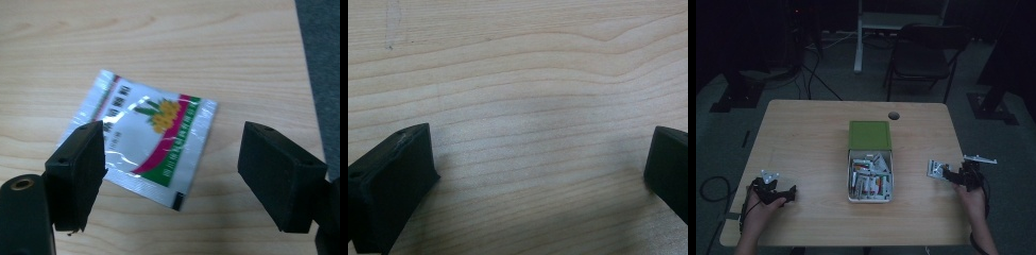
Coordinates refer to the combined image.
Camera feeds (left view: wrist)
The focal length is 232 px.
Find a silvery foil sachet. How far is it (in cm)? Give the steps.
Position in the image: (148, 140)
Edge pixels: (119, 184), (151, 87)
Span in pixels = √((151 − 119)² + (184 − 87)²) = 102 px
Real span ≈ 6.5 cm
Depth = focal length × real span ÷ span in pixels = 232 × 6.5 ÷ 102 = 14.8 cm
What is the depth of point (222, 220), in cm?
12.0
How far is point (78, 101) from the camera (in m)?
0.17
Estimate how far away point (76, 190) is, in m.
0.07
